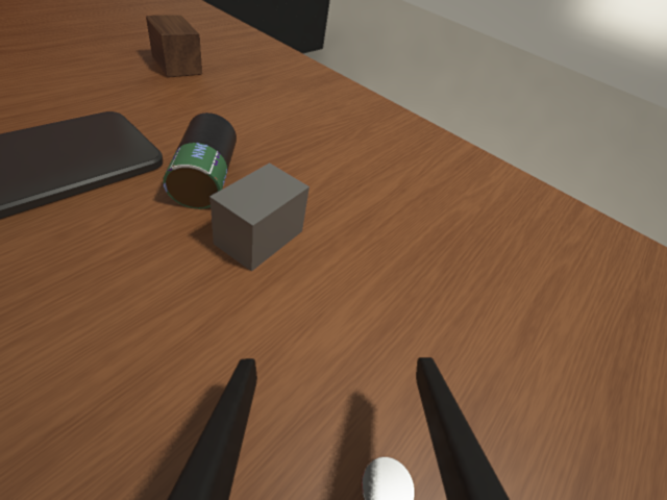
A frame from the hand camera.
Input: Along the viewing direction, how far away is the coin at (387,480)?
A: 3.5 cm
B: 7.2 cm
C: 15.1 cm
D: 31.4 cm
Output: C
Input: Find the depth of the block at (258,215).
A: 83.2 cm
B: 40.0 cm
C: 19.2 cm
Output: C
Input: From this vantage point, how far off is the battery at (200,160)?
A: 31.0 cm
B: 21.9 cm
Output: B
